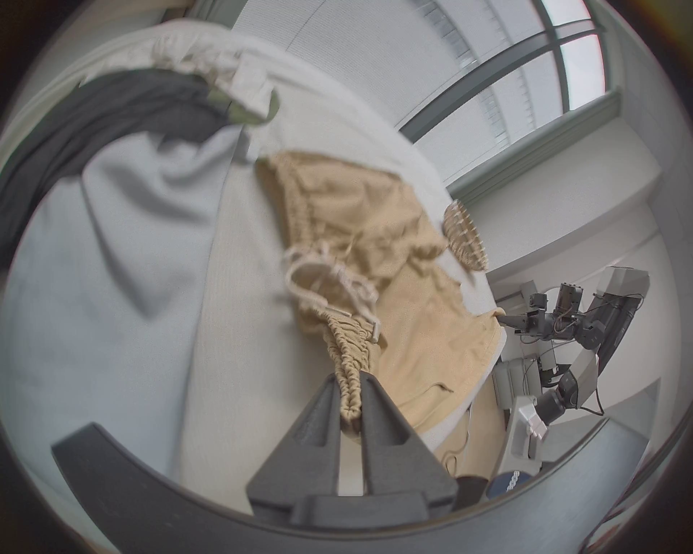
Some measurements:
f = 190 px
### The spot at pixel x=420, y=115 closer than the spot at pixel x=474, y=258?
no

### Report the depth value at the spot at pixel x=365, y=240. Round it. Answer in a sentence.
The spot at pixel x=365, y=240 appears at a camera distance of 9 inches.

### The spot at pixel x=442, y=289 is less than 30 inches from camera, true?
yes

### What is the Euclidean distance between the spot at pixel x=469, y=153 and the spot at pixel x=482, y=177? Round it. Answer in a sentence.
Between the spot at pixel x=469, y=153 and the spot at pixel x=482, y=177, the distance is 11 inches.

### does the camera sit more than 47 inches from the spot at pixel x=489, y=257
yes

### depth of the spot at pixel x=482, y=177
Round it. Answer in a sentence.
The depth of the spot at pixel x=482, y=177 is 54 inches.

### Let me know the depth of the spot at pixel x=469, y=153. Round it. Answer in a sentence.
The estimated depth of the spot at pixel x=469, y=153 from the camera is 49 inches.

